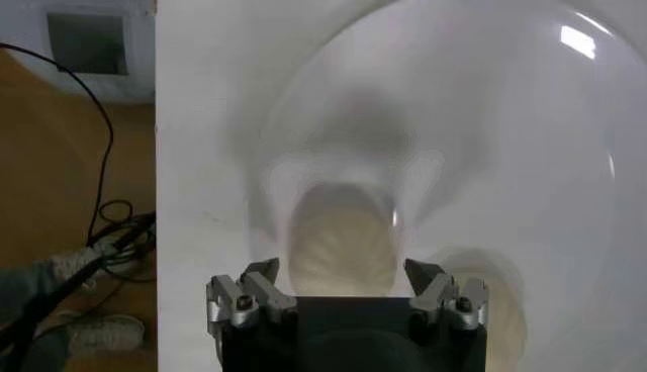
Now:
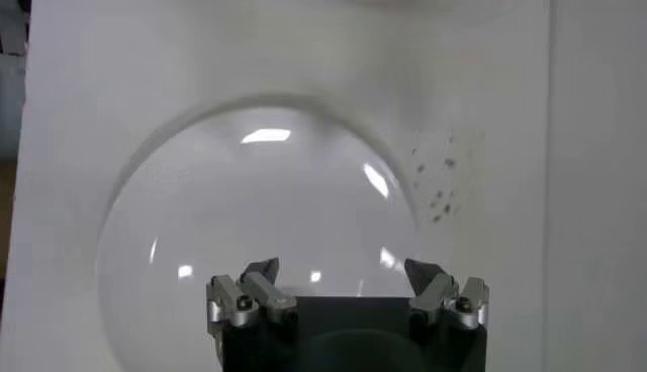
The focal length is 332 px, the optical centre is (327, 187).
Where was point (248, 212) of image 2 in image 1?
[423, 148]
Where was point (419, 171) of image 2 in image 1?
out of view
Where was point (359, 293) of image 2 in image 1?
[570, 265]
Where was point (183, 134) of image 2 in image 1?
[345, 37]
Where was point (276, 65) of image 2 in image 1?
out of view
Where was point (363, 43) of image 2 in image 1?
out of view
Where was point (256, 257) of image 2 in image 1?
[432, 208]
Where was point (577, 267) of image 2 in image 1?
out of view
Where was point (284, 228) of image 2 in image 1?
[472, 171]
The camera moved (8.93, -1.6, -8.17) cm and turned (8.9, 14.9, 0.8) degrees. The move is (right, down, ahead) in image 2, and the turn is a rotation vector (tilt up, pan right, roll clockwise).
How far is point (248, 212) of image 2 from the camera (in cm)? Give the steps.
Match in image 1: (423, 148)
Lens distortion: small
Without the rotation = (423, 148) rotated by (-8.9, -14.9, -0.8) degrees = (333, 200)
Parallax in x = 333 - 248 = 85 px
Pixels from centre = 333 - 327 = 6 px
Depth = (focal length × move right - pixels from centre × move ahead) / parallax = (332 × 8.93 - 6 × (-8.17)) / 85 = (2964.76 - (-49.02)) / 85 = 3013.78 / 85 = 35.5 cm
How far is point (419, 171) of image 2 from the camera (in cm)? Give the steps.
Match in image 1: out of view, so can't triangulate
Depth by eye ≈ 40.2 cm
